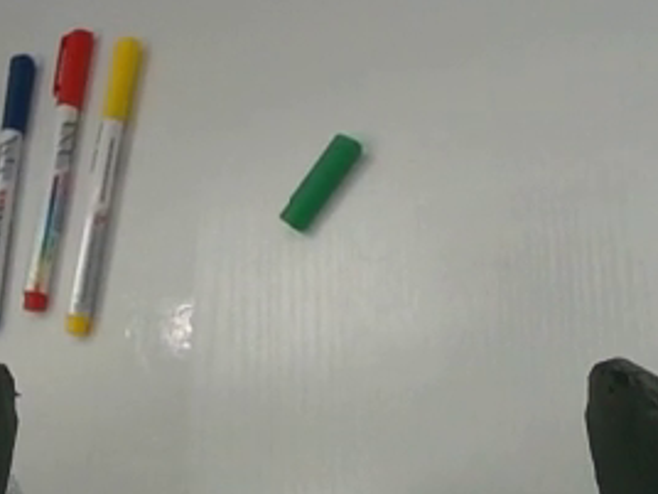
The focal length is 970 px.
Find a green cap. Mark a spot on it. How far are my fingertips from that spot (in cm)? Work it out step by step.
Where the fingertips would meet: at (298, 383), depth ≈ 15.0 cm
Green cap: at (342, 156), depth ≈ 37.7 cm
Ahead = object depth - fingertip depth = 37.7 - 15.0 = 22.7 cm
Right of the fingertips ≈ 1.5 cm
Down from the fingertips ≈ -6.4 cm
Distance = sqrt(ahead^2 + right^2 + down^2) = sqrt(22.7^2 + 1.5^2 + (-6.4)^2) = 23.6 cm
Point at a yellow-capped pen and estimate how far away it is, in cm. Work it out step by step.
Position in the image: (128, 52)
Opposite edges: (75, 335), (130, 38)
Apparent size = sqrt((130 - 75)^2 + (335 - 38)^2) = 302 px
Actual size ≈ 14.2 cm
Depth = focal length * actual size / apparent size = 970 * 14.2 / 302 = 45.6 cm
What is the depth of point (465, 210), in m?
0.354
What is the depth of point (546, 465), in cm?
31.3
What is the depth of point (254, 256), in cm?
39.0
